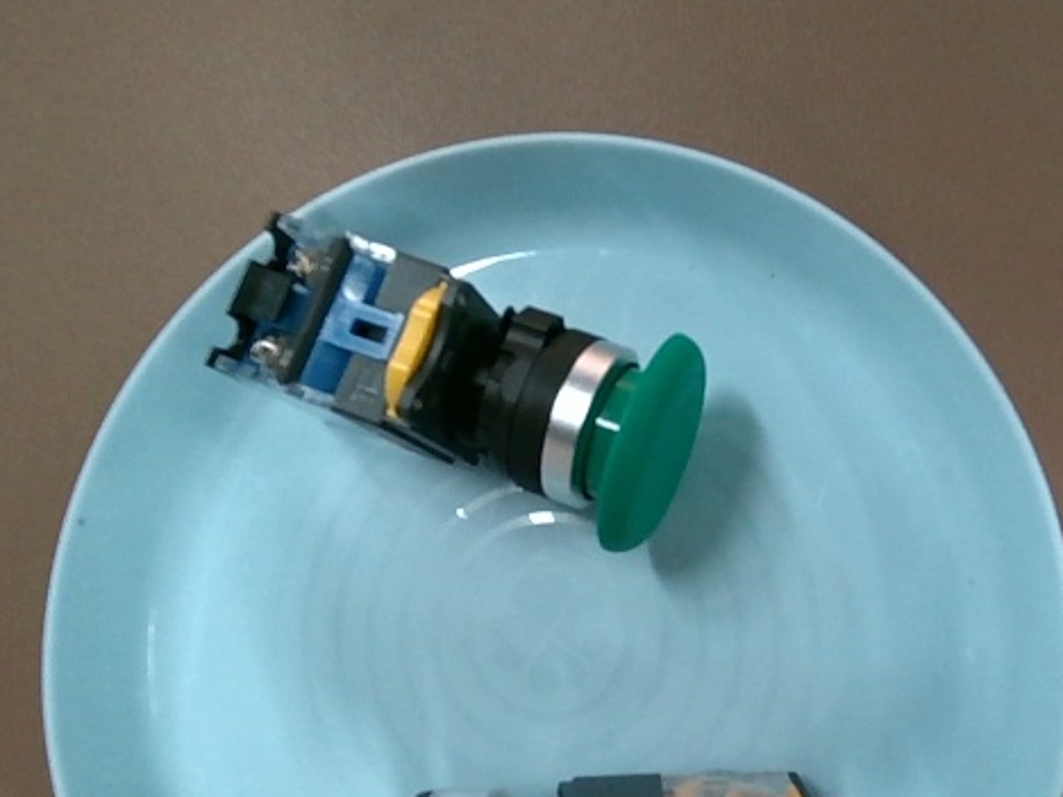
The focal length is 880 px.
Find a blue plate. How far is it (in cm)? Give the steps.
Location: (312, 618)
Opposite edges: (55, 565), (1058, 520)
Apparent span = sqrt((1058 - 55)**2 + (565 - 520)**2) = 1004 px
True span ~ 18.2 cm
Depth = focal length * true span / apparent span = 880 * 18.2 / 1004 = 16.0 cm
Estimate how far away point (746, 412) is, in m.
0.168
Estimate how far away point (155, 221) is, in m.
0.193
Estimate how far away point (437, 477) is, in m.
0.176
